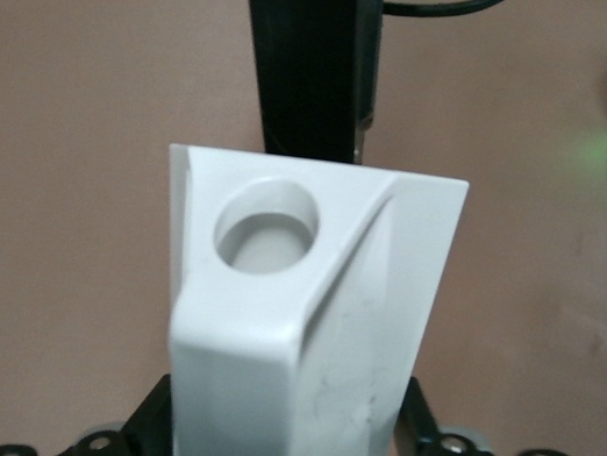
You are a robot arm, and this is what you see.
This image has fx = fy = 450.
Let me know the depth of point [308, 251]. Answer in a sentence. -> I'd say 10.3 cm.
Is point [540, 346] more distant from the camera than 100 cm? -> No.
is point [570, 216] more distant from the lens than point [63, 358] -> Yes.
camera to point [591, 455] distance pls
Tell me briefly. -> Roughly 59.5 cm.
